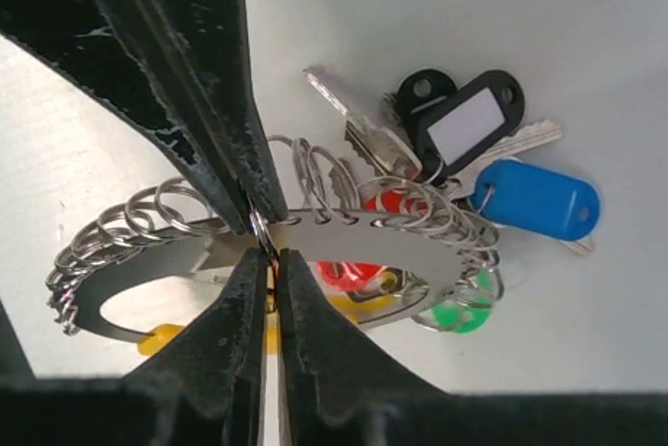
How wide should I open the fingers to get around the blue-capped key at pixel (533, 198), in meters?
0.021m
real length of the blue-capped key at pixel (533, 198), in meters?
0.045m
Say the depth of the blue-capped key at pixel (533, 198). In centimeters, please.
21.4cm
